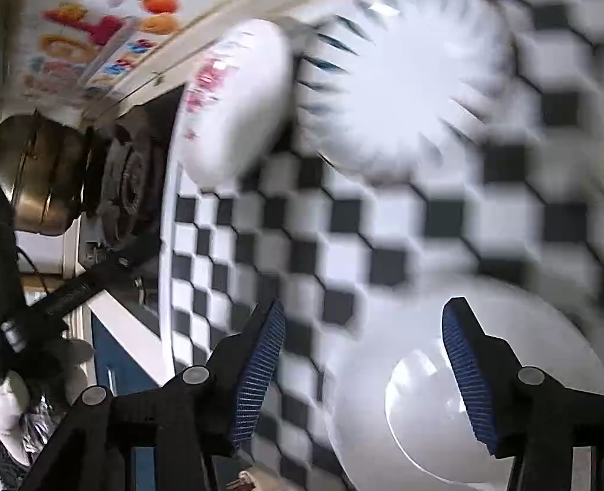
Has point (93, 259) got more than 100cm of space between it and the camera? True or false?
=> false
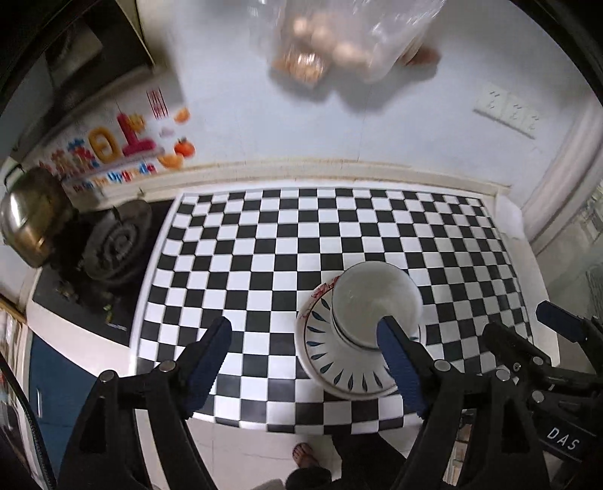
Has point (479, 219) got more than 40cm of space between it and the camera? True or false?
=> true
